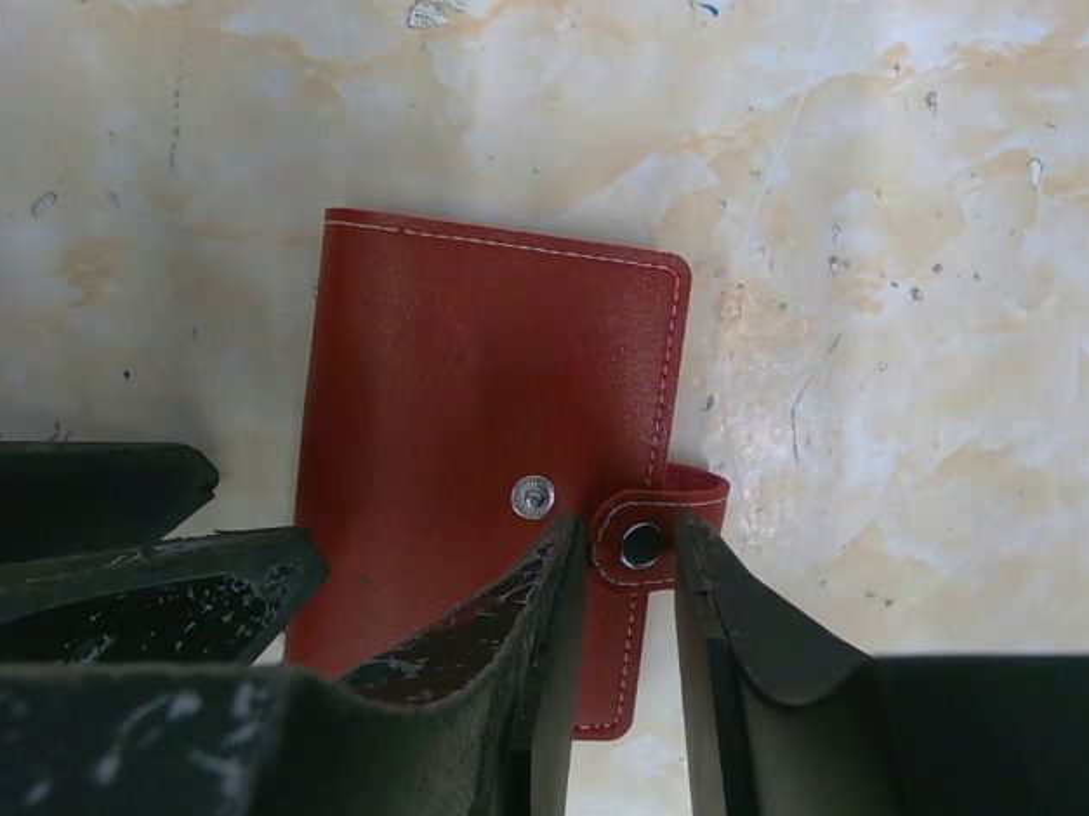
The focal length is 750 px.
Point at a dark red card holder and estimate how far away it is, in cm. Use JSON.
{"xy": [495, 360], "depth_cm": 14.9}
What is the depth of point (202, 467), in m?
0.157
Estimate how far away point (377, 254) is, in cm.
14.4
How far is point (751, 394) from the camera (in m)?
0.175
